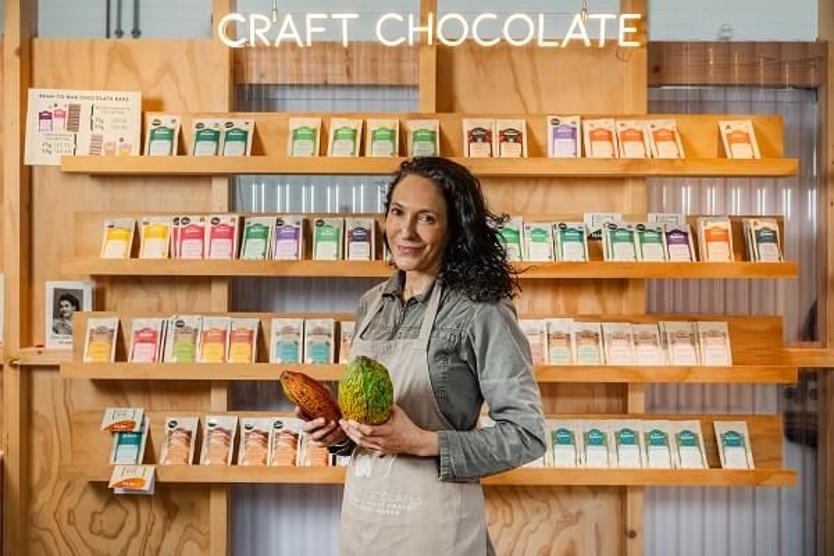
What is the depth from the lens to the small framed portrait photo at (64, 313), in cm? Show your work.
Edges: (68, 280), (68, 349)
True size across the line of sight: about 29.2 cm
Size in the image = 349 - 280 = 69 px
Focal length: about 840 px
Depth = focal length * true size / size in the image = 840 * 29.2 / 69 = 355.5 cm
